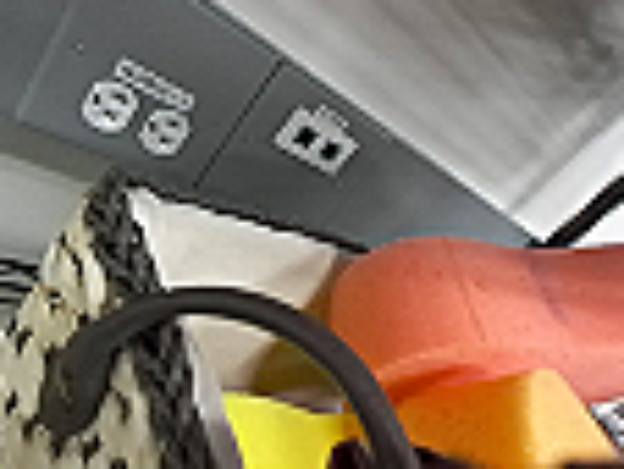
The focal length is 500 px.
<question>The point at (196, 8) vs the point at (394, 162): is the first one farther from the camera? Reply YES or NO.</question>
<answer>NO</answer>
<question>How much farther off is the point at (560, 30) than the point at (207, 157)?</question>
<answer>About 0.119 m</answer>
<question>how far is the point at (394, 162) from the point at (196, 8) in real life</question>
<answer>About 0.216 m</answer>
